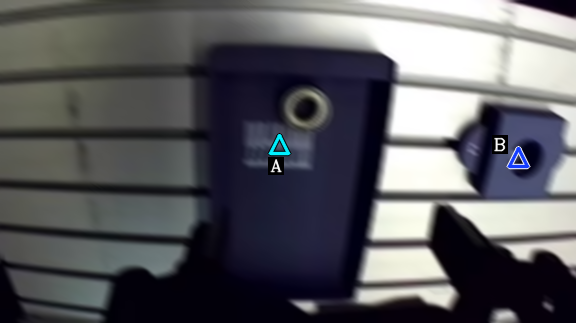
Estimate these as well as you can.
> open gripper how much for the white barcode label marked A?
3.5 cm
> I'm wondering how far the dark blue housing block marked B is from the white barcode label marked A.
21.7 cm
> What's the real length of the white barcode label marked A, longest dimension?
5.2 cm
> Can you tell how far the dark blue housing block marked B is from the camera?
32.1 cm
